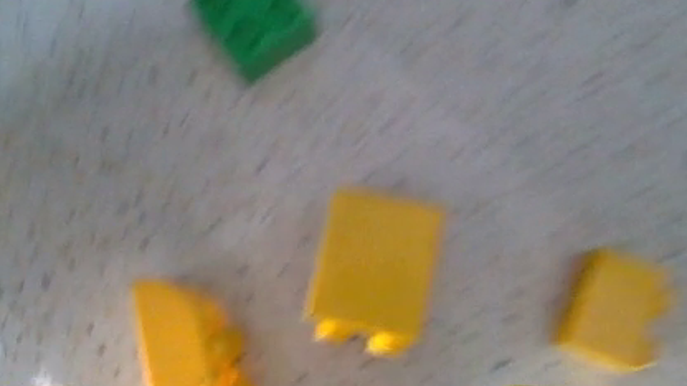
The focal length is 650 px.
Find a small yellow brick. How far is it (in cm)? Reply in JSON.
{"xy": [611, 309], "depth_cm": 18.4}
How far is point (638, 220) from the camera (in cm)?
20.2
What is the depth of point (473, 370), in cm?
20.0
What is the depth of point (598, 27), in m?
0.215
